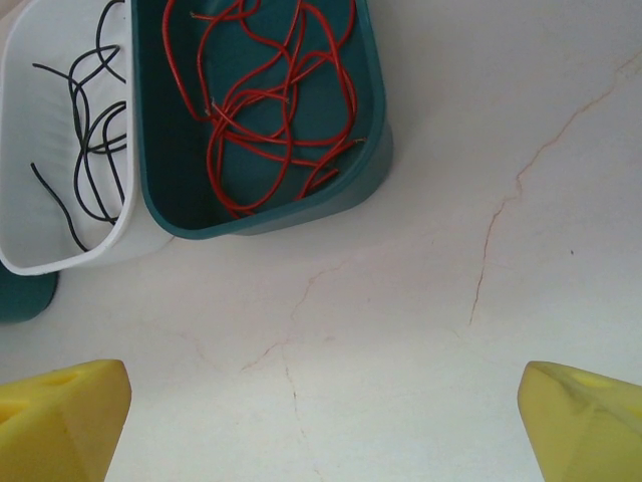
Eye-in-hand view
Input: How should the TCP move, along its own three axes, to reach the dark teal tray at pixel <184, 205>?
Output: left 3.8 inches, down 1.1 inches, forward 7.1 inches
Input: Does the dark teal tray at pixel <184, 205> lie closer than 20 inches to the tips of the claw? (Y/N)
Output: Y
